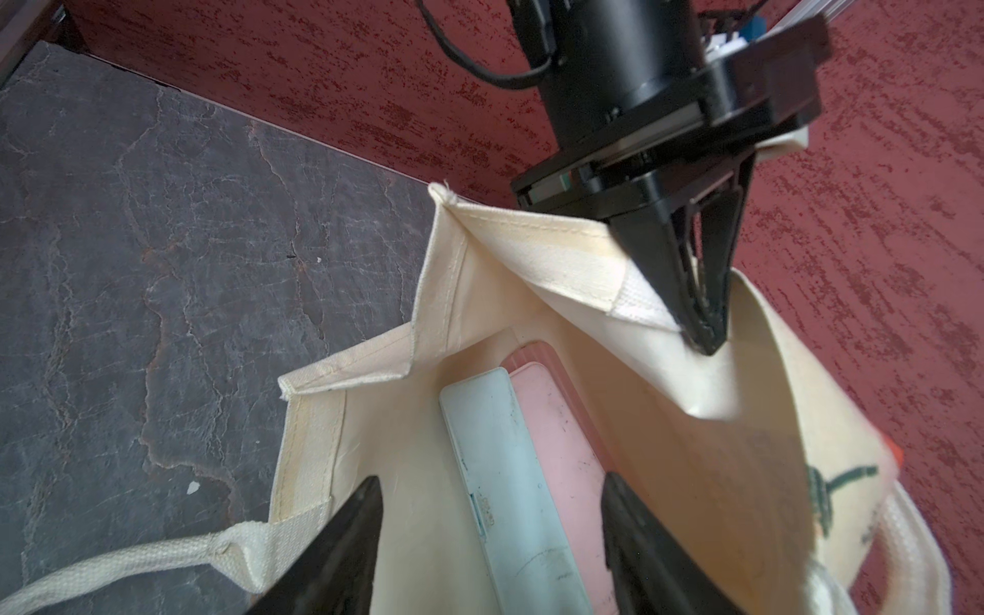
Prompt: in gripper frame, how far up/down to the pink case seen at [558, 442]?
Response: It's 15.8 centimeters down.

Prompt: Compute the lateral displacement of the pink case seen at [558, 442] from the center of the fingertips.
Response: About 6.4 centimeters to the right.

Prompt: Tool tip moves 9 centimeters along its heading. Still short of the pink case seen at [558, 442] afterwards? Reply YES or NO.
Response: YES

